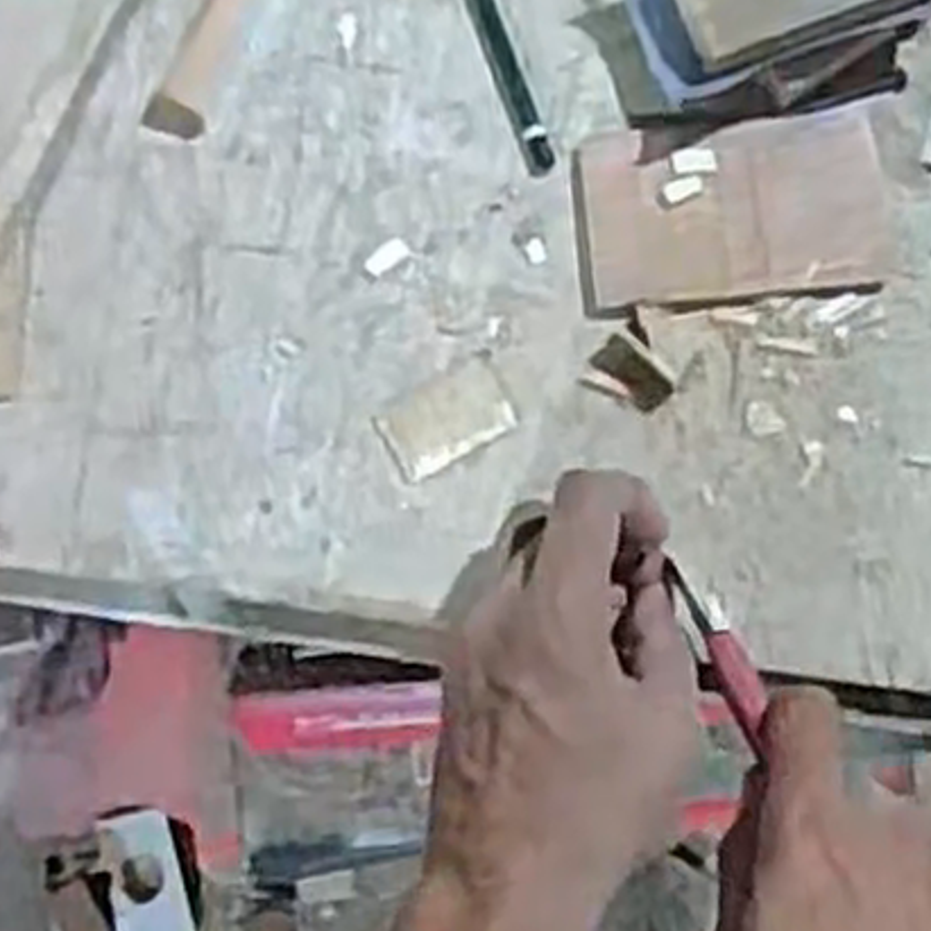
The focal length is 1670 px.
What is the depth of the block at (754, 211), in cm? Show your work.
Opposite edges: (574, 230), (889, 194)
Actual span ≈ 10.8 cm
Apparent span = √((889 − 574)² + (230 − 194)²) = 317 px
Distance from the camera = focal length × actual span ÷ apparent span = 1670 × 10.8 ÷ 317 = 56.9 cm
